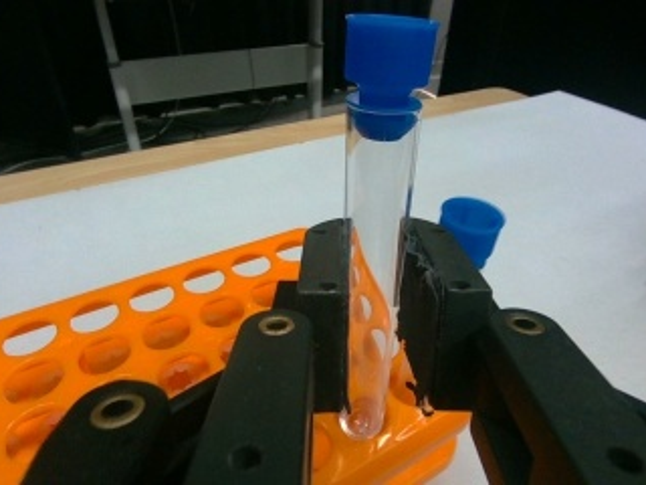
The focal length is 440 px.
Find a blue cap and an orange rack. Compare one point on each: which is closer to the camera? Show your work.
Blue cap: pixel (390, 61), depth ≈ 6.1 cm
Orange rack: pixel (110, 354), depth ≈ 16.4 cm
Compare the depths: 6.1 < 16.4
Closer: blue cap
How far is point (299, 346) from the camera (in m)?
0.07
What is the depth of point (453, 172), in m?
0.39
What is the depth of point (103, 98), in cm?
193.8
